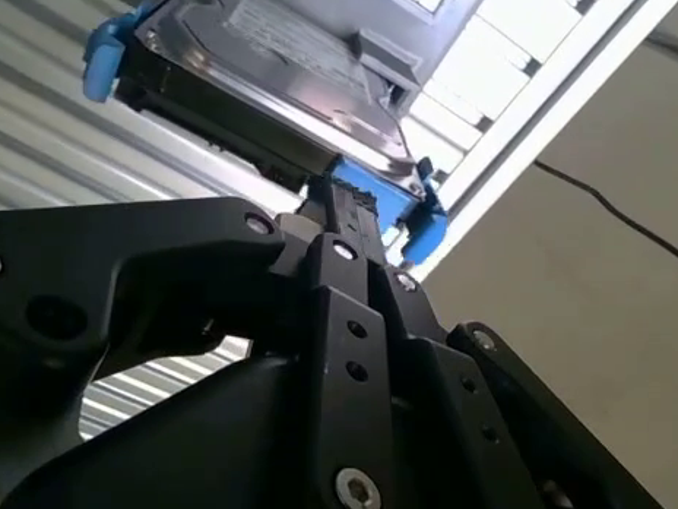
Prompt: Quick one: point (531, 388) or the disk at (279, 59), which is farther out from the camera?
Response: disk at (279, 59)

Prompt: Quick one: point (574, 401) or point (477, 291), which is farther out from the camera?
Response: point (574, 401)

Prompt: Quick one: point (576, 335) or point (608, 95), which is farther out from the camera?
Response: point (576, 335)

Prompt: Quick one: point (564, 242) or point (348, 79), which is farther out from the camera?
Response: point (564, 242)

